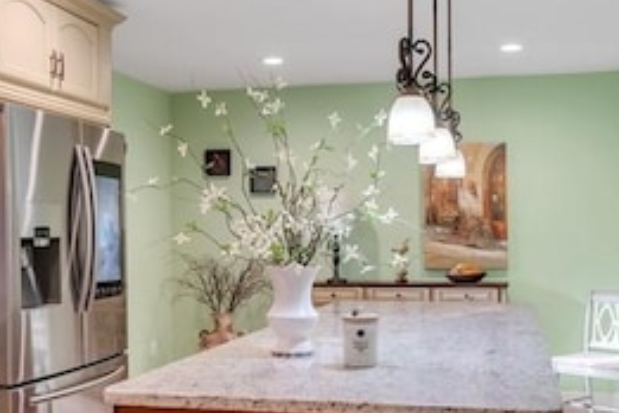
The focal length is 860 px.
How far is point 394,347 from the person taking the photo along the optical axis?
274 centimetres

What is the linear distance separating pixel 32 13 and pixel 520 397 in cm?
281

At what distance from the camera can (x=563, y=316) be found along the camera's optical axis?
21.8ft

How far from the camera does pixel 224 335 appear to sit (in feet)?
21.4

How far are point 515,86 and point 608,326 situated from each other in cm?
192

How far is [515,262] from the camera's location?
22.0ft

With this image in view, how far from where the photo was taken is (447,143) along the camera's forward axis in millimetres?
3406

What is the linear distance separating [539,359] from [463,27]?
314cm

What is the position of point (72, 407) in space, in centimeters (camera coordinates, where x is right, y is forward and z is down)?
(-104, 367, 88)

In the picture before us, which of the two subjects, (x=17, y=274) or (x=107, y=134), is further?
(x=107, y=134)

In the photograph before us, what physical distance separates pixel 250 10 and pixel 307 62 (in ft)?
4.79

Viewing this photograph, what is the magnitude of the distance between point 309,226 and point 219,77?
4.27 meters

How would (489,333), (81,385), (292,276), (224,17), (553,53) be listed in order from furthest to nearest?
(553,53)
(224,17)
(81,385)
(489,333)
(292,276)

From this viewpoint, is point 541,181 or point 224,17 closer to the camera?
point 224,17

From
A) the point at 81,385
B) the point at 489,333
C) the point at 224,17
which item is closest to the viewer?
the point at 489,333

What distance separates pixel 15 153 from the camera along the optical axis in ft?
11.1

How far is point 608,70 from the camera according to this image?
6.60 metres

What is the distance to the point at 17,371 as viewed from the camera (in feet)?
11.0

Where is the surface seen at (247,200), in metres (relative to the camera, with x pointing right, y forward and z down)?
(-0.51, 6.96, -0.04)

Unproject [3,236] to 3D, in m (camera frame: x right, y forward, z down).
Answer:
(-1.21, 3.32, 0.12)

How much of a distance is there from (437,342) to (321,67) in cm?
380

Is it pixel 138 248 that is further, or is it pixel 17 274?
pixel 138 248

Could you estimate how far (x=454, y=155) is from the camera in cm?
368
